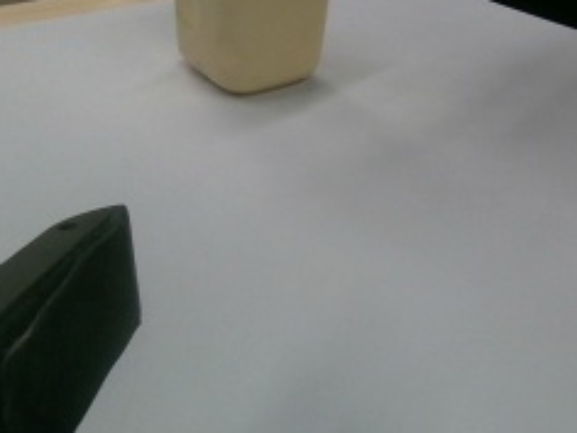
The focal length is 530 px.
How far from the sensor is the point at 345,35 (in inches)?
17.87

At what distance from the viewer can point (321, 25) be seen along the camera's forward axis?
0.351 m

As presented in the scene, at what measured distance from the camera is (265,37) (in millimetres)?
328

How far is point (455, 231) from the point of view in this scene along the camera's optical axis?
0.266m

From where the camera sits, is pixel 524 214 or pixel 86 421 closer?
pixel 86 421

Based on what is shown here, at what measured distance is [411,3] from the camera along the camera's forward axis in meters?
0.544

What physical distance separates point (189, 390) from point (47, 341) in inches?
5.10

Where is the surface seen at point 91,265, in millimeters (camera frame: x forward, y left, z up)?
(77, 28, -7)

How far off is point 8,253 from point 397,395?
0.554 ft

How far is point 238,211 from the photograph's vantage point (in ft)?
0.869

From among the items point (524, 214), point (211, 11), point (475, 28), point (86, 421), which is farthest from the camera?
point (475, 28)

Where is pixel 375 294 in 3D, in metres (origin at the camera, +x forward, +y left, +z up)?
(0.230, -0.038, -0.034)

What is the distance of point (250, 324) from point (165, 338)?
0.033m

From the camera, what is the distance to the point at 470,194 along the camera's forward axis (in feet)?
0.957

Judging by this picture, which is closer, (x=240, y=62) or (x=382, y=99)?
(x=240, y=62)

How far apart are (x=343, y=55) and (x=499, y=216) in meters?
0.207

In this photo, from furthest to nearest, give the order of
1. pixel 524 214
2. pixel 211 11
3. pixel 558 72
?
pixel 558 72
pixel 211 11
pixel 524 214

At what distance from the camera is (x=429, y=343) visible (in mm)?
212

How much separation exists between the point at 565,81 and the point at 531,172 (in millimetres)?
163

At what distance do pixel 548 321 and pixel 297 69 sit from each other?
0.227 m

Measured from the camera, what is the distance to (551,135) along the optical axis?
0.353 metres

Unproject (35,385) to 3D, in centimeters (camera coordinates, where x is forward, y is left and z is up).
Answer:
(6.6, 3.0, -2.0)

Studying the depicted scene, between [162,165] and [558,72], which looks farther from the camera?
[558,72]
